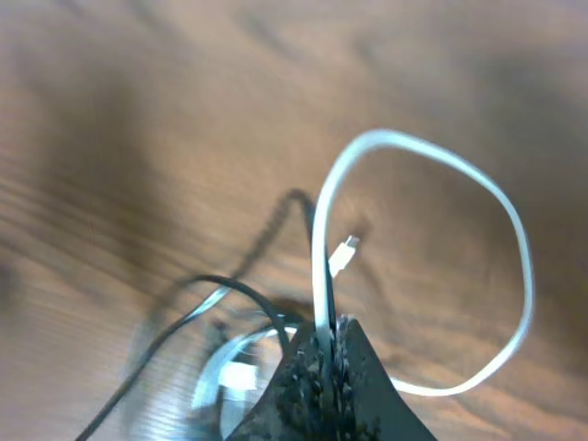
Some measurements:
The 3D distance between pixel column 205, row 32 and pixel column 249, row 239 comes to 0.179 metres.
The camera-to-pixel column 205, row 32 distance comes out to 0.328 metres.
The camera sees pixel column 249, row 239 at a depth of 0.279 metres.
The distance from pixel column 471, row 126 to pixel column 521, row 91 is 0.048 metres.
